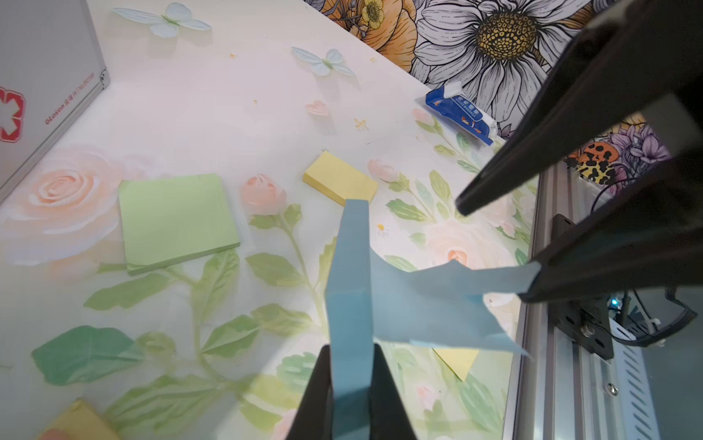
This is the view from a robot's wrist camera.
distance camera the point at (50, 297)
18.3 centimeters

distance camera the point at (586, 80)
7.4 centimeters

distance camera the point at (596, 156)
56.1 centimeters

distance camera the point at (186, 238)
23.1 centimeters

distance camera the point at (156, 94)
31.2 centimeters

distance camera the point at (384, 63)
57.4 centimeters

